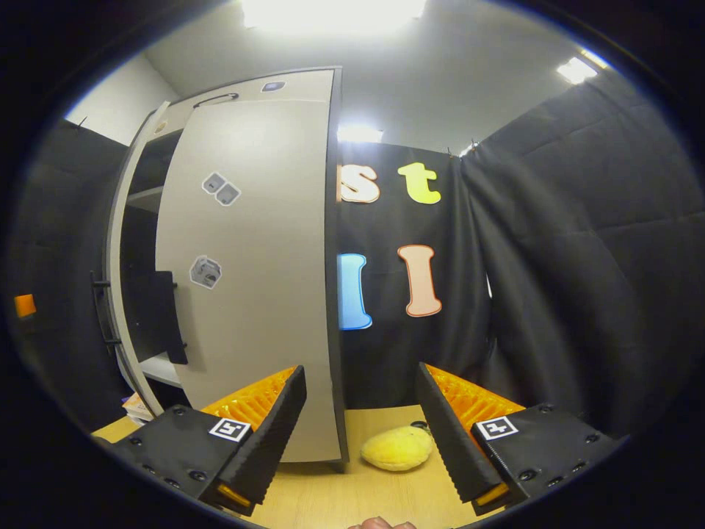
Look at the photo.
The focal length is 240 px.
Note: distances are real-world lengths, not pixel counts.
Q: Let me check the distance from the point at (481,240) to the point at (302,353).
A: roughly 37.8 inches
Q: Say the depth of the point at (481,240).
A: roughly 37.5 inches
Q: I need the actual distance from the point at (387,225) to the point at (540,266), not the on-screen one.
A: roughly 24.6 inches
Q: If I drew a straight line from the point at (275,233) to the point at (348,199), how long would it be?
A: roughly 26.3 inches
Q: Which is at less depth: the point at (387,225) or the point at (540,266)?
A: the point at (540,266)
